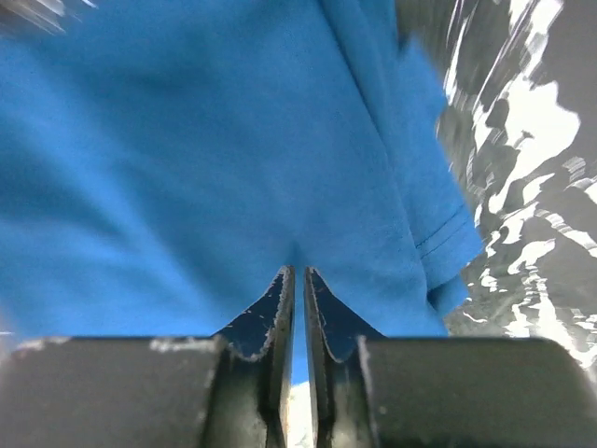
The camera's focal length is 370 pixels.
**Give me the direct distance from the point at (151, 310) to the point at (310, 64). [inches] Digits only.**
5.5

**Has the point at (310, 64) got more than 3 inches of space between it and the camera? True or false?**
true

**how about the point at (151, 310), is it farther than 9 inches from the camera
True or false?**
false

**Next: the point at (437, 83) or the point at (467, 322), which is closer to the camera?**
point at (437, 83)

